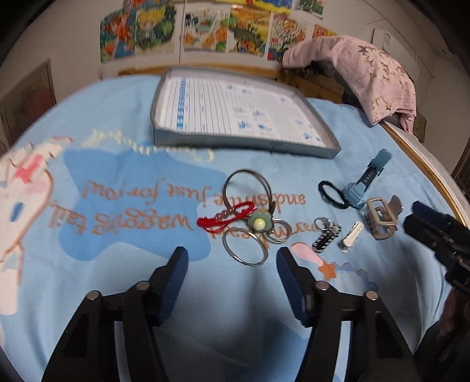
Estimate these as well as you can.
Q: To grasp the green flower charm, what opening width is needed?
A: About 0.024 m.
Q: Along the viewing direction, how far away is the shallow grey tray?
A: About 0.221 m.
